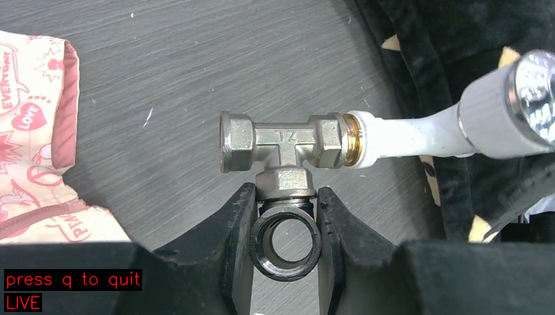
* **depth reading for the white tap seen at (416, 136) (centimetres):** 15
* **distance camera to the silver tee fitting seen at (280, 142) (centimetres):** 13
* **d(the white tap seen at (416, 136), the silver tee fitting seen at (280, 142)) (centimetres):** 7
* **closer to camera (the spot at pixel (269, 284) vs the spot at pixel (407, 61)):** spot at pixel (269, 284)
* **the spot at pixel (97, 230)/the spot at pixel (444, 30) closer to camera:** spot at pixel (97, 230)
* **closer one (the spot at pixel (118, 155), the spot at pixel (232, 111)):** spot at pixel (118, 155)
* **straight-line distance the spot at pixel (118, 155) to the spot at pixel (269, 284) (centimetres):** 22
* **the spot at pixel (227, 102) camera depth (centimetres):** 41
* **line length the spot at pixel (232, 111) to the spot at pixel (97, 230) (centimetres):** 20
